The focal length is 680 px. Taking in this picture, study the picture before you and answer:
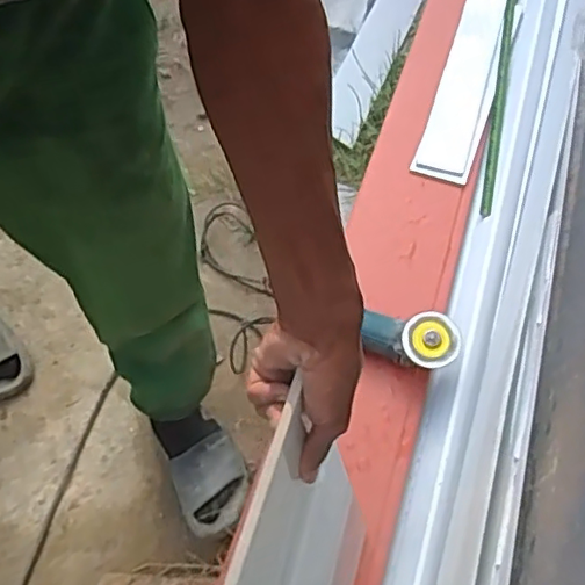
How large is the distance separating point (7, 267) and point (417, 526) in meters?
0.949

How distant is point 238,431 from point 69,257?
1.880ft

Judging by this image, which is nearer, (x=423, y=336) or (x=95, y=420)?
(x=423, y=336)

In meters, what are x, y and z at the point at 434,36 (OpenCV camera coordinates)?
(0.350, -0.632, 1.599)

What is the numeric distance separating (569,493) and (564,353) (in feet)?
1.020

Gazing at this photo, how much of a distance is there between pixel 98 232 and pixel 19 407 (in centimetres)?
66.4

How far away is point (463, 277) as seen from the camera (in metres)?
1.220

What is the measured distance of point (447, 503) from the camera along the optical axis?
1041 millimetres

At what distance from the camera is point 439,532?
3.364 ft

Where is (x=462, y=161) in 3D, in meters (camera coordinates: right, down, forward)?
(0.351, -0.269, 1.354)

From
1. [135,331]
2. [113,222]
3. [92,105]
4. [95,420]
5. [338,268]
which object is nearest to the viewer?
[338,268]

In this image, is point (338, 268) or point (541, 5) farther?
point (541, 5)

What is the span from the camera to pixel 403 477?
1097mm

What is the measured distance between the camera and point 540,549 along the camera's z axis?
2.902ft

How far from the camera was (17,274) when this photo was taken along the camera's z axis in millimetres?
1468

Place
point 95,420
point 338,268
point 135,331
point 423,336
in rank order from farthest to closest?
point 95,420 → point 423,336 → point 135,331 → point 338,268

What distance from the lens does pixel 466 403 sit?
1104 mm

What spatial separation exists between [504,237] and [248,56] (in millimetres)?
927

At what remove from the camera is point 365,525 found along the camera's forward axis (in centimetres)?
106.3

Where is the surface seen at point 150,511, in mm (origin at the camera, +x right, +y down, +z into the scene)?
(-228, 358, 1239)

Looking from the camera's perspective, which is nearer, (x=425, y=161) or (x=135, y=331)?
(x=135, y=331)

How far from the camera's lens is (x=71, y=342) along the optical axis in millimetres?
1394

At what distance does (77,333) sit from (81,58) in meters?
0.919
